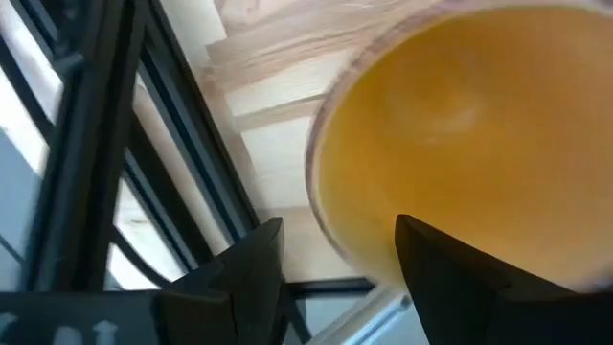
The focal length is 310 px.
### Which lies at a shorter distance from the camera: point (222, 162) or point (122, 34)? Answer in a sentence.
Depth-wise, of point (222, 162) and point (122, 34), the nearer is point (122, 34).

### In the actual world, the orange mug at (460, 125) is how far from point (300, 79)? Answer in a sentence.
The distance from the orange mug at (460, 125) to point (300, 79) is 9.0 cm.

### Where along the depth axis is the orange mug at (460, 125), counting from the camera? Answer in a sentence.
The range from the camera to the orange mug at (460, 125) is 14.3 cm.

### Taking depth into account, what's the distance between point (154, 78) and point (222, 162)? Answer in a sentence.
Between point (154, 78) and point (222, 162), the distance is 6.6 cm.

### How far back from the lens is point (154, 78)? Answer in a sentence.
The range from the camera to point (154, 78) is 17.9 cm.

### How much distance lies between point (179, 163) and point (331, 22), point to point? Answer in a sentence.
distance from point (179, 163) to point (331, 22) is roughly 13.6 cm

